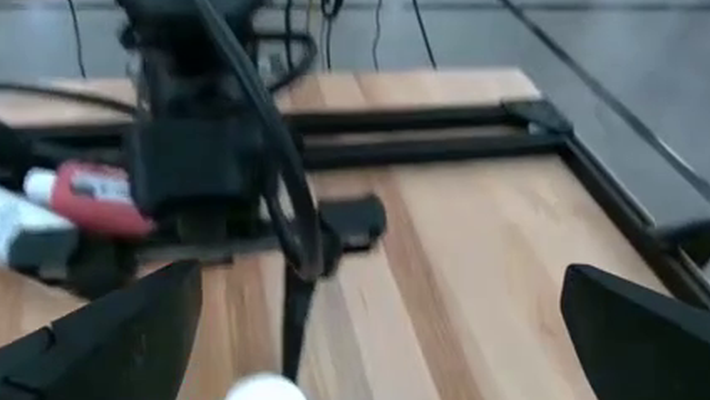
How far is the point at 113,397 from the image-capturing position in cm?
7.2

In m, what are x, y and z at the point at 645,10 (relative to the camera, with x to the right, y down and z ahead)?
(1.791, -1.169, 3.380)

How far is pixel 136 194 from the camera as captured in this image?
0.709ft

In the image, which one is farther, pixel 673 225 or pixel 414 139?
pixel 414 139

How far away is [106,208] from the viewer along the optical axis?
1.299 ft

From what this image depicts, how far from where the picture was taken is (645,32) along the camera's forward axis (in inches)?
123.40

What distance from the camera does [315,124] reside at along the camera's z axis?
1.779 feet

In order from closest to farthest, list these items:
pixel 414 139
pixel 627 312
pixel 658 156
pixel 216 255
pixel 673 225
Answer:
pixel 627 312 → pixel 216 255 → pixel 673 225 → pixel 414 139 → pixel 658 156

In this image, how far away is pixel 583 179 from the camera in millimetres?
549

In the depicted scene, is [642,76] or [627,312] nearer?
[627,312]

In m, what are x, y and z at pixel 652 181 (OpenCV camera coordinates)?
(1.114, -0.070, 2.072)

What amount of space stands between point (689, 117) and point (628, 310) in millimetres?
2817

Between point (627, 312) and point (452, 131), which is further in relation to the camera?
point (452, 131)

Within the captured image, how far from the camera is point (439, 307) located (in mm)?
416

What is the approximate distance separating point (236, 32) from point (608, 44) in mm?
3148

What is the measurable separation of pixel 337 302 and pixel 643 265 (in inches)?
10.76

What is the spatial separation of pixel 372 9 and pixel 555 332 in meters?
2.731

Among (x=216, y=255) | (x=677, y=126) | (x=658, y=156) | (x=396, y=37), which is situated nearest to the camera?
(x=216, y=255)

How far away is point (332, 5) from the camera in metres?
1.336

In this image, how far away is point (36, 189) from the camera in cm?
40.3

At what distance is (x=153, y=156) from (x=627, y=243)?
1.424 ft

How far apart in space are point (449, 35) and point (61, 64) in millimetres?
1810

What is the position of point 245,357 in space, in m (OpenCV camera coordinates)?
(-0.074, 0.106, 0.364)
